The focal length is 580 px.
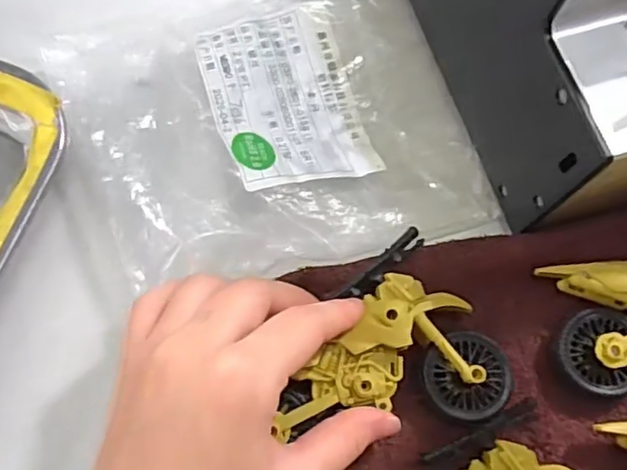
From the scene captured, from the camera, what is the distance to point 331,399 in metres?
0.23

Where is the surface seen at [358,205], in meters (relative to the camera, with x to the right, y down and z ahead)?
(0.019, -0.012, 0.266)

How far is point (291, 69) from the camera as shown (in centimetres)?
29.8

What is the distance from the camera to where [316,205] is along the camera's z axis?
0.26m

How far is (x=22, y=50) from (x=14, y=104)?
0.03m

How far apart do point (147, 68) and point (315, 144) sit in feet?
0.29

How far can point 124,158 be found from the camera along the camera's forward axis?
0.26m

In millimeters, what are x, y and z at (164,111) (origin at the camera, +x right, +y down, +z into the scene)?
(-70, -57, 272)

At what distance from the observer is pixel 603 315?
261 millimetres

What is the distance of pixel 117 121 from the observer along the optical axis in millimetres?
263

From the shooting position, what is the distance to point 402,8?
32.1 cm

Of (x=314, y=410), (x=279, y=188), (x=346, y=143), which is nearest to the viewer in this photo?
(x=314, y=410)

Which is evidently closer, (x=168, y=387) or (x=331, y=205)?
(x=168, y=387)

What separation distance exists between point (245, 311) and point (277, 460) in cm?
5.2

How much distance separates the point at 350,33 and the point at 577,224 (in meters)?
0.14

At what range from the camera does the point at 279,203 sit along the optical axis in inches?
10.15

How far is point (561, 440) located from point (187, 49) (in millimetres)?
247

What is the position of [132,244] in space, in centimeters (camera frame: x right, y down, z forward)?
(-8.1, 0.4, 25.3)

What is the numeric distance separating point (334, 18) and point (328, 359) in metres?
0.17

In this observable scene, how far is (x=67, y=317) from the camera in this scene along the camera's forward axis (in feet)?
0.82

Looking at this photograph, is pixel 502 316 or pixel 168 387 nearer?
pixel 168 387

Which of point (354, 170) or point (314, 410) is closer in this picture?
point (314, 410)

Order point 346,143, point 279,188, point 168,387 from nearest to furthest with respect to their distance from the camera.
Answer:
point 168,387
point 279,188
point 346,143
